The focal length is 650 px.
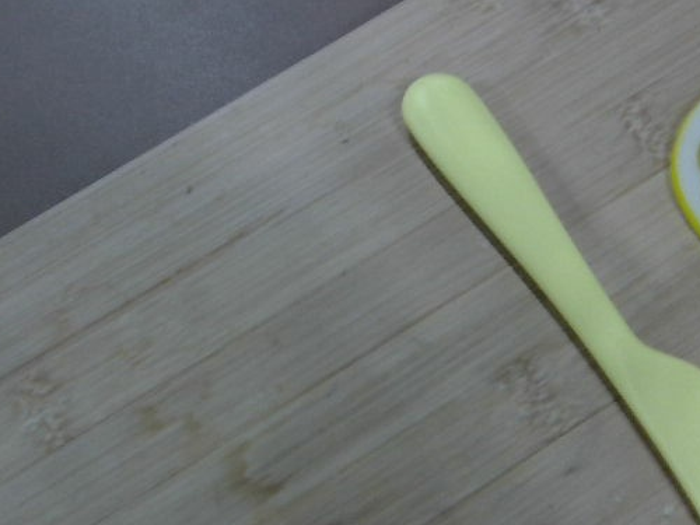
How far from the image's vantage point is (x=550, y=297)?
0.178m

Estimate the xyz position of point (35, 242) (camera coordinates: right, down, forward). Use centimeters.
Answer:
(-9.2, -0.6, 18.6)

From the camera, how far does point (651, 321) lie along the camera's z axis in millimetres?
180

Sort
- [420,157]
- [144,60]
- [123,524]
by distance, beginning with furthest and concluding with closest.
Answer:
[144,60], [420,157], [123,524]

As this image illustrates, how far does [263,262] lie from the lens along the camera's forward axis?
18.4 cm

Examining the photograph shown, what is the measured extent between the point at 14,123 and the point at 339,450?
14.9 cm

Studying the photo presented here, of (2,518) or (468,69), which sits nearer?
(2,518)

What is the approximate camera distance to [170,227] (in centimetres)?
18.7

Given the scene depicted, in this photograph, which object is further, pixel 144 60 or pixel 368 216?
pixel 144 60

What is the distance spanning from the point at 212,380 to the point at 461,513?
0.246 ft

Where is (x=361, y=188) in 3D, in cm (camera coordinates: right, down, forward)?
(0.3, -2.2, 18.9)

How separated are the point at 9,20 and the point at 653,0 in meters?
0.210

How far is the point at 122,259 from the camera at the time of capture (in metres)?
0.185

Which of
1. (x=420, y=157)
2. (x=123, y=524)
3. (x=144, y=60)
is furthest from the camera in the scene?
(x=144, y=60)

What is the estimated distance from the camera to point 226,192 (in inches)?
7.44

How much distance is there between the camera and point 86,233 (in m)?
0.187

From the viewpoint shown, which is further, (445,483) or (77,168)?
(77,168)

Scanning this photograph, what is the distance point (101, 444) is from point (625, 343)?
0.468 ft

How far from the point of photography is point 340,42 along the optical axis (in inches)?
7.85

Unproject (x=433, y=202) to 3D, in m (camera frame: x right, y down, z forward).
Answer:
(0.024, -0.017, 0.188)

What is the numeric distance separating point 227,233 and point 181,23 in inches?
3.23

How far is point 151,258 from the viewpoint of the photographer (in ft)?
0.606

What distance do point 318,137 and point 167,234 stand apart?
0.174ft
